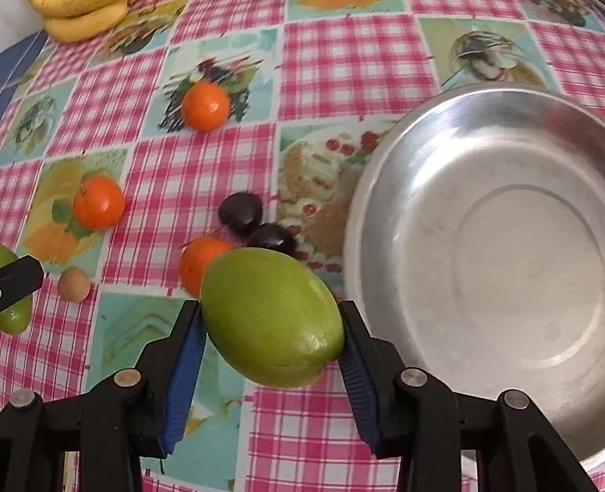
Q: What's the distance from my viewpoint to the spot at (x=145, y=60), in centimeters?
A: It's about 30.8 centimeters away.
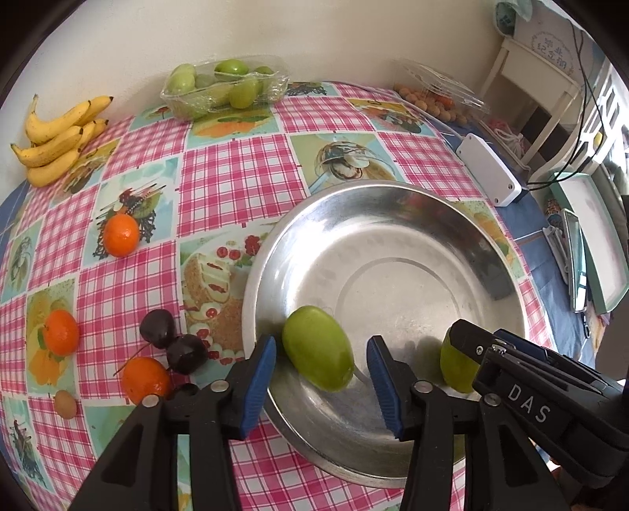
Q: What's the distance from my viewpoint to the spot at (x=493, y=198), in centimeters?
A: It's about 26.1 centimeters away.
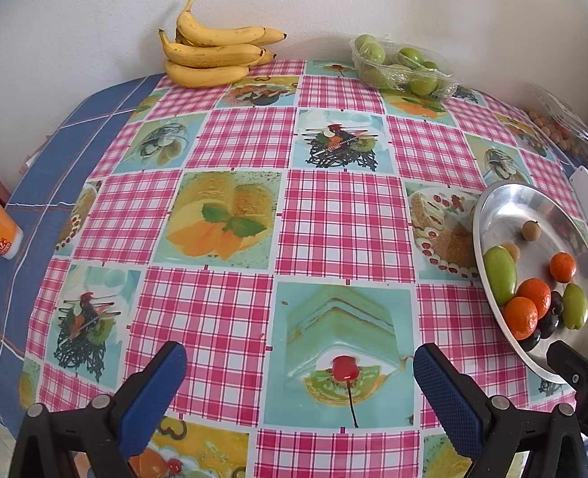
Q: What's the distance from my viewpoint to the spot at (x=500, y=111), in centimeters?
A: It's about 39.4 centimeters away.
